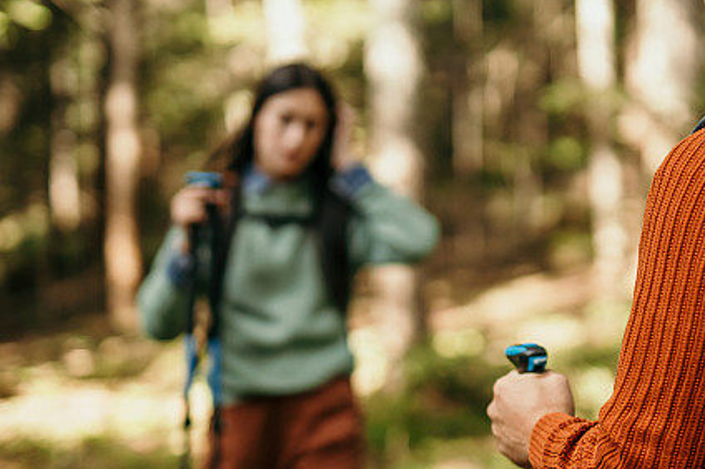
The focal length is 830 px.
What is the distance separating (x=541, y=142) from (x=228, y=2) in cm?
1093

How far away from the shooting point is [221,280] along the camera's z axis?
382 centimetres

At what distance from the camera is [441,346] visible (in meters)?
10.9

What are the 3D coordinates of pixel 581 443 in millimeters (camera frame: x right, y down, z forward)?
(429, 391, 1529)

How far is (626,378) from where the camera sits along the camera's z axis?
143cm

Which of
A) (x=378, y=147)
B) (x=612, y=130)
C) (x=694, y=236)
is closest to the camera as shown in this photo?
(x=694, y=236)

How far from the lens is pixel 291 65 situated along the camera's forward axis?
3961 millimetres

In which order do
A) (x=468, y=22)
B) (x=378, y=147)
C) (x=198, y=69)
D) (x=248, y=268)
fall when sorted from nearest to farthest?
(x=248, y=268)
(x=378, y=147)
(x=198, y=69)
(x=468, y=22)

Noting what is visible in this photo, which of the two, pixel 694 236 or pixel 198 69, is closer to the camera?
pixel 694 236

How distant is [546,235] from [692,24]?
17.3 m

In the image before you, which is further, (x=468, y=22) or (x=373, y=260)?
(x=468, y=22)

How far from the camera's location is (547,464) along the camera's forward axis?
5.14 feet

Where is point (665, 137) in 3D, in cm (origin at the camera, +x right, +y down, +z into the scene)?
(305, -95, 775)

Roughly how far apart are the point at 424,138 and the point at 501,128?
754 inches

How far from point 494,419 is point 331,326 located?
2.12 meters

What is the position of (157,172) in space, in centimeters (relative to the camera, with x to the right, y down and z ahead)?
(-588, -192, 2582)

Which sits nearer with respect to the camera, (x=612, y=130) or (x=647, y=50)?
(x=647, y=50)

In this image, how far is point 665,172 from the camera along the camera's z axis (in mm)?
1419

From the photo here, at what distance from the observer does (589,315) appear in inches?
501

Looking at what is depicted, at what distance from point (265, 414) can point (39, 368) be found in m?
10.4

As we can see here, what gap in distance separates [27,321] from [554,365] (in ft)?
42.2

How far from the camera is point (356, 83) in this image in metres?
20.7

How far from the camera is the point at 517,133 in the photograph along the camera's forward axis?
91.4 feet
